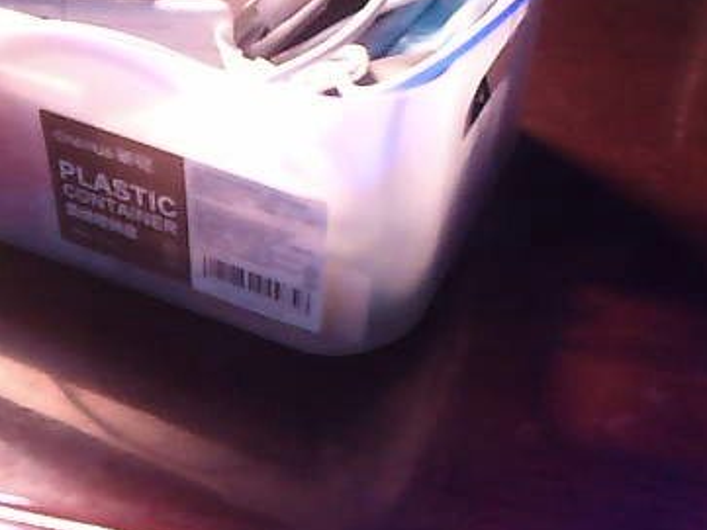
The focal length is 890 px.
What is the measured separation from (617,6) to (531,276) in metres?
0.199

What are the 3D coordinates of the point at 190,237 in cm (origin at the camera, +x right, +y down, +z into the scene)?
(-4.4, -0.7, 23.9)

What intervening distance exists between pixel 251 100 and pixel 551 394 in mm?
115

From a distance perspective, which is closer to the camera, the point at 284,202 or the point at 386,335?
the point at 284,202

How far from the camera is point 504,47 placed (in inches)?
9.79

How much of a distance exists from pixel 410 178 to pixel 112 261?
0.320 ft

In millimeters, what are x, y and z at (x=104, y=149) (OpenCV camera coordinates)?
(-66, -31, 232)

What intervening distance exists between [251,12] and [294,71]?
4.4cm

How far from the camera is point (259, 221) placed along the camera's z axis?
225 mm

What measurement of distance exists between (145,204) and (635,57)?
241 mm

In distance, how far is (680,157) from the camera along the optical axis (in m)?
0.331

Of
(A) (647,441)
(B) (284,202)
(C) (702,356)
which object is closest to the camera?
(B) (284,202)

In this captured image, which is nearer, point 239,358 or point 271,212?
point 271,212

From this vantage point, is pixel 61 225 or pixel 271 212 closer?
pixel 271 212

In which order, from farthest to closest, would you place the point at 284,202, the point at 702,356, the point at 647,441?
the point at 702,356
the point at 647,441
the point at 284,202

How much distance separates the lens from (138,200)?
0.783 ft

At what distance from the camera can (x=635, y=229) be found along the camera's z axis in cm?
29.9

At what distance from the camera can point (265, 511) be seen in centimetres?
21.6

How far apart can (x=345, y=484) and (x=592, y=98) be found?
20.6 cm

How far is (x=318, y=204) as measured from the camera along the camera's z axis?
0.703ft

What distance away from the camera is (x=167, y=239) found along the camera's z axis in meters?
0.243

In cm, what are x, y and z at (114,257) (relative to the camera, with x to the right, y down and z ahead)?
(-7.0, -0.2, 25.8)

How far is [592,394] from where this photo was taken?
24.7cm
